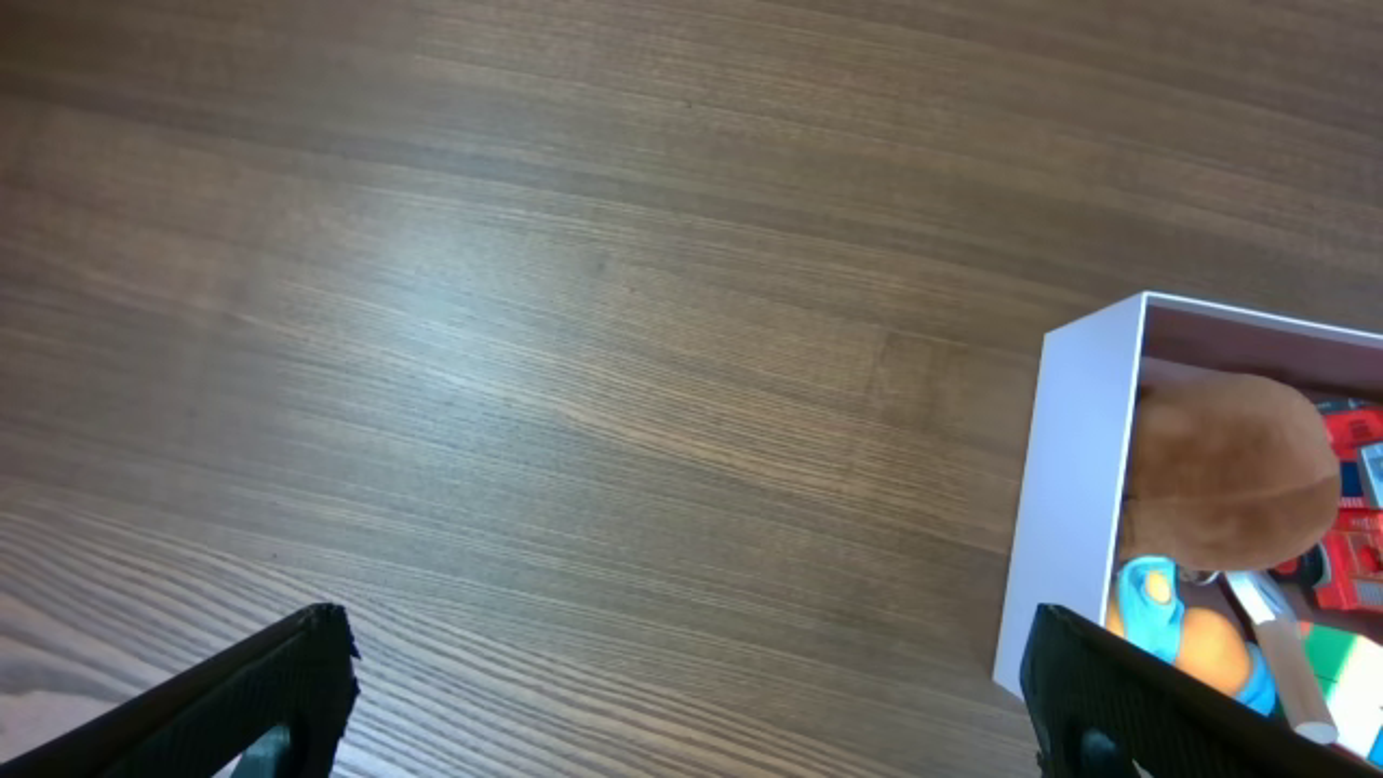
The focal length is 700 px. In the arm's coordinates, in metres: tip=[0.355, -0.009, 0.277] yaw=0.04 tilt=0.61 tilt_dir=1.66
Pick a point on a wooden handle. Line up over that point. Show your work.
Wooden handle: at (1280, 638)
Spot straight below the gripper: (708, 534)
Error right in the image ≈ 0.266 m
Error up in the image ≈ -0.044 m
Image right, in the arm's axes = (cos(yaw), sin(yaw)) = (cos(0.04), sin(0.04)) = (0.999, 0.040)
Image up, in the arm's axes = (-sin(yaw), cos(yaw)) = (-0.040, 0.999)
Move = error right × image right + error up × image up = 0.266 × (0.999, 0.040) + (-0.044) × (-0.040, 0.999) = (0.267, -0.033) m
Goal = tip + move = (0.355, -0.009) + (0.267, -0.033) = (0.622, -0.042) m
Length of the move = √(0.267² + (-0.033)²) = 0.269 m
Already lined up (within 0.02 m)? 0.269 ≥ 0.02, so no
